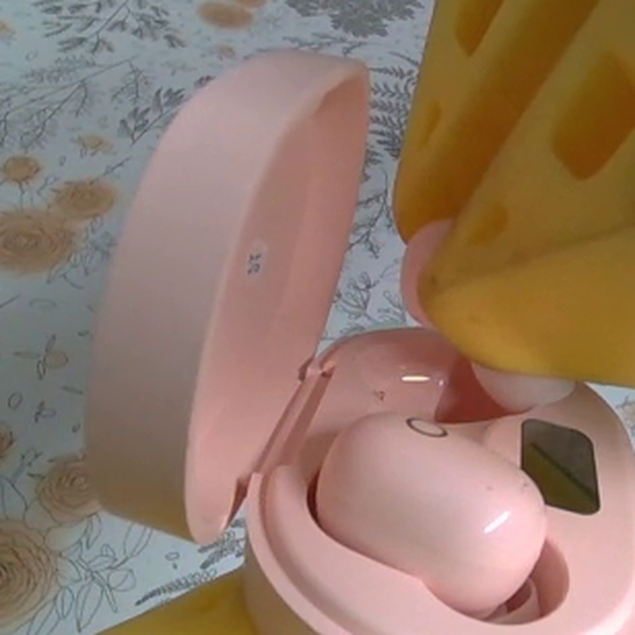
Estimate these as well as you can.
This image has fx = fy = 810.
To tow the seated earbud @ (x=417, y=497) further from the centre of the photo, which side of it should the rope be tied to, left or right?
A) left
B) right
B)
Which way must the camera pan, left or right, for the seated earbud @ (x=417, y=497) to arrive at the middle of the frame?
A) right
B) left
A)
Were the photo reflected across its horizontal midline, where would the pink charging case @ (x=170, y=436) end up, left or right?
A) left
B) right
A)
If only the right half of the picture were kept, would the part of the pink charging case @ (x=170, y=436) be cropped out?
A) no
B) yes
B)
